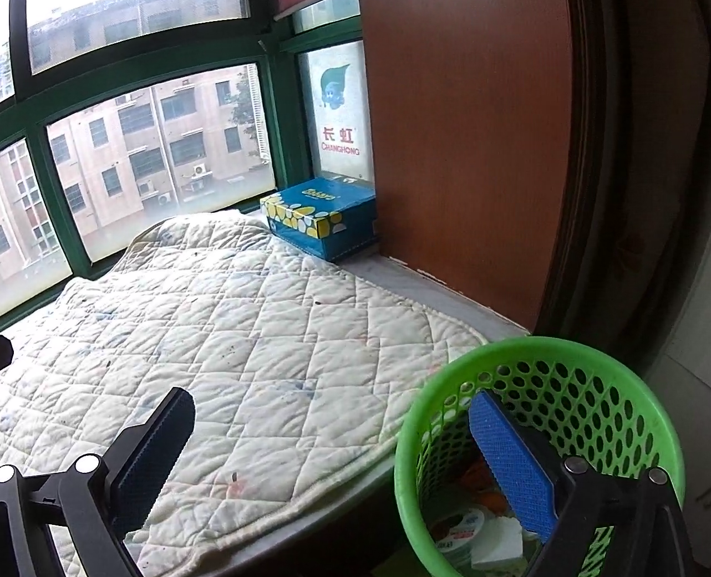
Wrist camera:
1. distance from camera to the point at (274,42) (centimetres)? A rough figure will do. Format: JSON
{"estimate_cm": 68}
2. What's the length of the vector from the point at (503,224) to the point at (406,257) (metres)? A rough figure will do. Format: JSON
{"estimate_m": 0.20}
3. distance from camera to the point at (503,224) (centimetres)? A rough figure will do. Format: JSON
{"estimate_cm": 37}
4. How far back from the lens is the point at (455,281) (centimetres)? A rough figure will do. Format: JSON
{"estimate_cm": 47}
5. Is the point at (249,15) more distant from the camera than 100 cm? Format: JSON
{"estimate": false}
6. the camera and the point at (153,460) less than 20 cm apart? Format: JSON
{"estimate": true}
